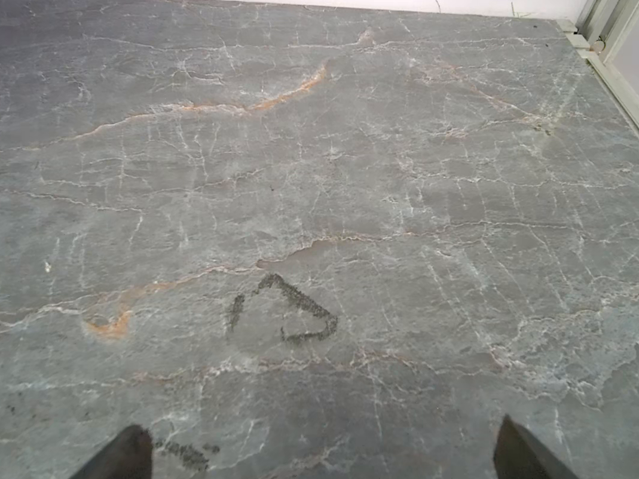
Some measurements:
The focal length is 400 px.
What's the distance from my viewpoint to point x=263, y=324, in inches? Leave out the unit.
7.2

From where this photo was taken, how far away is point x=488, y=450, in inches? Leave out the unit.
6.2

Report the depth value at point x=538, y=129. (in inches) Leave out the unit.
10.7

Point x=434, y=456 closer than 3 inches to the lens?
no

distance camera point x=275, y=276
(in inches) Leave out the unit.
7.7

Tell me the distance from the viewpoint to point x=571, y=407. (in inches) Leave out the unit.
6.6

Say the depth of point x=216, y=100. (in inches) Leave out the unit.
10.9

